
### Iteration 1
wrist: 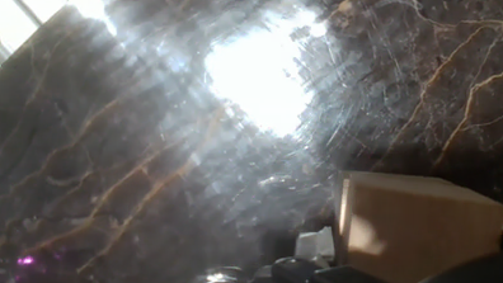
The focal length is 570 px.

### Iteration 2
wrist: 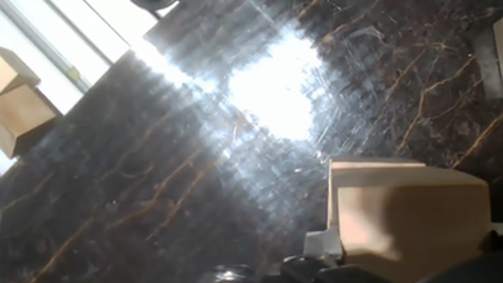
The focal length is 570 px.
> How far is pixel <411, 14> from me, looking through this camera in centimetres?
Approximately 38.0 cm.
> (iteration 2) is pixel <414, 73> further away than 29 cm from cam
yes
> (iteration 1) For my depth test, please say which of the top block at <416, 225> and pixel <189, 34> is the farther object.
Pixel <189, 34>, it's more distant.
